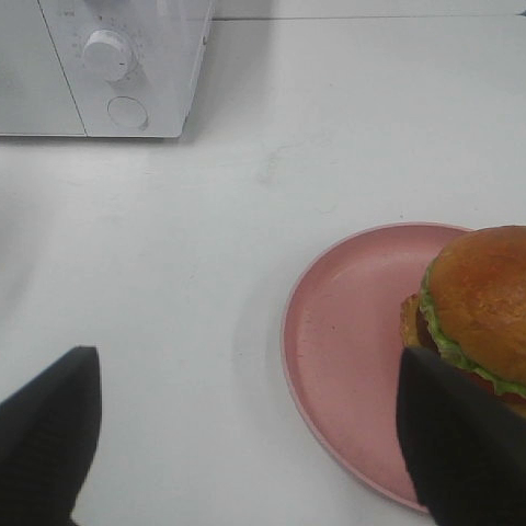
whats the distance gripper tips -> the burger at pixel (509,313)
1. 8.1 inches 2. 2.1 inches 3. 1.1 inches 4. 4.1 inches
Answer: 1
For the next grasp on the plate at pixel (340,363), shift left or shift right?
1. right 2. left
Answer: 1
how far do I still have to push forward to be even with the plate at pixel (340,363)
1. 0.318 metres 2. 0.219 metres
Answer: 2
